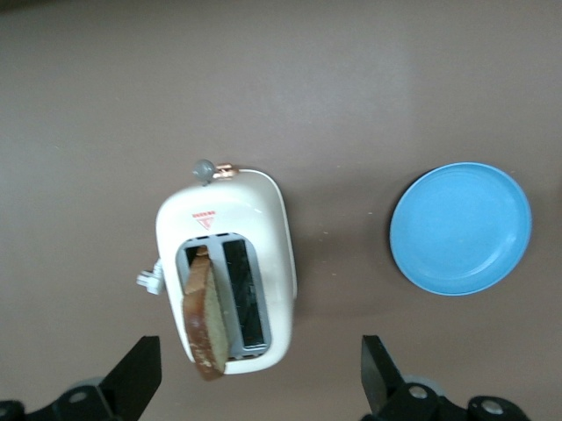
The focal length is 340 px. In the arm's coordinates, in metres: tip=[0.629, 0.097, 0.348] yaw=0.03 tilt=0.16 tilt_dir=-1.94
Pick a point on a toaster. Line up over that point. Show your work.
Toaster: pixel (268, 220)
Where the gripper would land: (291, 200)
Error right in the picture ≈ -0.019 m
Error up in the picture ≈ 0.008 m, after correcting for the viewing angle (in raw pixels, the point is below the landing spot)
Picture right, in the arm's axes = (cos(yaw), sin(yaw)) = (cos(0.03), sin(0.03)) = (1.000, 0.030)
Picture up, in the arm's axes = (-sin(yaw), cos(yaw)) = (-0.030, 1.000)
Move = error right × picture right + error up × picture up = -0.019 × (1.000, 0.030) + 0.008 × (-0.030, 1.000) = (-0.019, 0.007) m
New position = tip + move = (0.629, 0.097) + (-0.019, 0.007) = (0.610, 0.104) m
Length of the move = √((-0.019)² + 0.007²) = 0.02025 m
Lined up to begin with (within 0.02 m)? 0.02025 ≥ 0.02, so no
